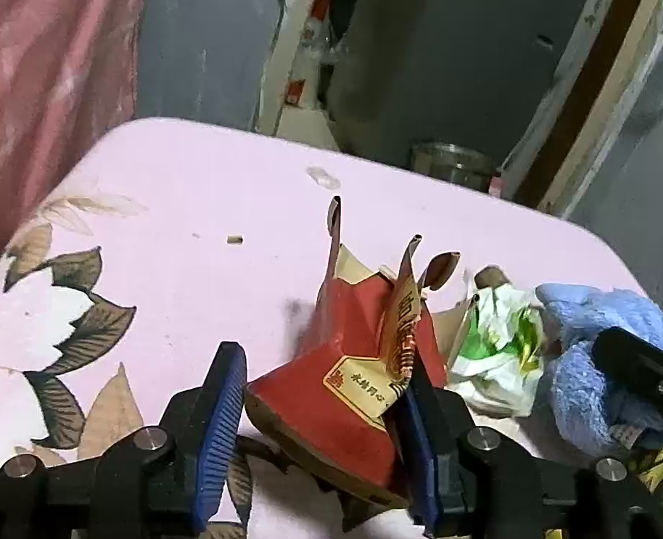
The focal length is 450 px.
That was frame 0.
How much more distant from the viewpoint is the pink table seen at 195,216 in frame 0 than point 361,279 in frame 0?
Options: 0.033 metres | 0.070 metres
0.070 metres
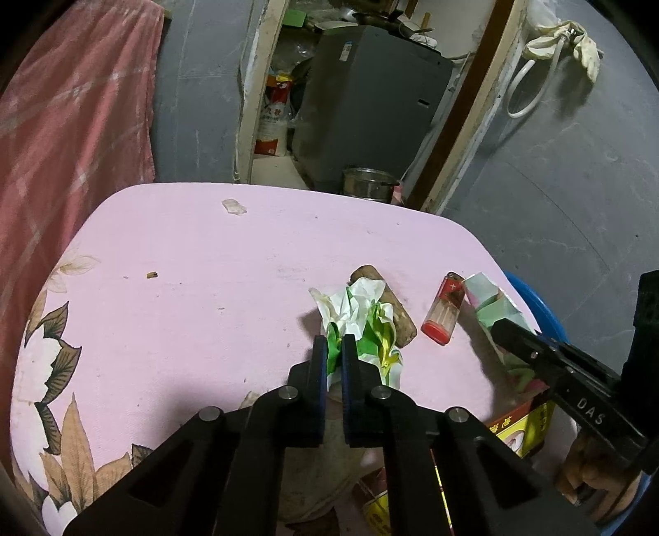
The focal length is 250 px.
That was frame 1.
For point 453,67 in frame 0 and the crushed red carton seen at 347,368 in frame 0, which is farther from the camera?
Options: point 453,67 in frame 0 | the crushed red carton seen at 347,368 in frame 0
point 453,67 in frame 0
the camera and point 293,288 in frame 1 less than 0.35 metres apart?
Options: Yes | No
Yes
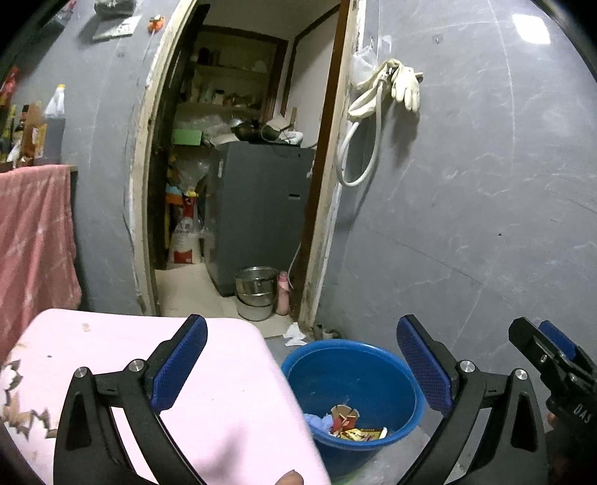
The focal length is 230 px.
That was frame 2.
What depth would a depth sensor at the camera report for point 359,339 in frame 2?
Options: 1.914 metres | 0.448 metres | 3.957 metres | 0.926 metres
0.926 metres
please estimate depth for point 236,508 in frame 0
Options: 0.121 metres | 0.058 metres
0.121 metres
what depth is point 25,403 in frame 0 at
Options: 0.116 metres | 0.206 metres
0.116 metres
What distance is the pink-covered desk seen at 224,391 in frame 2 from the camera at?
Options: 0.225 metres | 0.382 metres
0.225 metres
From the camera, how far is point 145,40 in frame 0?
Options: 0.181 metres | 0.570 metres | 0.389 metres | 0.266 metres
0.570 metres
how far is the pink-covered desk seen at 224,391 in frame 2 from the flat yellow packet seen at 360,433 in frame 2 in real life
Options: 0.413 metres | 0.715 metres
0.413 metres
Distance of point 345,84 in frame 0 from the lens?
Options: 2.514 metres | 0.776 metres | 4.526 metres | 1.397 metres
1.397 metres
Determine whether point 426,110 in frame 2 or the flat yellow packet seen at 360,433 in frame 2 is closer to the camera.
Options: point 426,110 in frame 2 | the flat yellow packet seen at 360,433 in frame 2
the flat yellow packet seen at 360,433 in frame 2
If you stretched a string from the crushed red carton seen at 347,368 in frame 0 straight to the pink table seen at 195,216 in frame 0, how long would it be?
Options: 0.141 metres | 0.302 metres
0.141 metres
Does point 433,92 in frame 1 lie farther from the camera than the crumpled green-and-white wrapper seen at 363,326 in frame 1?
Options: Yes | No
Yes
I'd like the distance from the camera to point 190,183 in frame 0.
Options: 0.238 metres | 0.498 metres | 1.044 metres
0.238 metres
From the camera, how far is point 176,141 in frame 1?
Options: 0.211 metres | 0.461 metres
0.461 metres
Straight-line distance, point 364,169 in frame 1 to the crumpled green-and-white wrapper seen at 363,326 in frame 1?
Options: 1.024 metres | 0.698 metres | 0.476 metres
1.024 metres
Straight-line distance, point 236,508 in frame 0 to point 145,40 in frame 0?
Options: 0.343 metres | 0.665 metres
0.665 metres
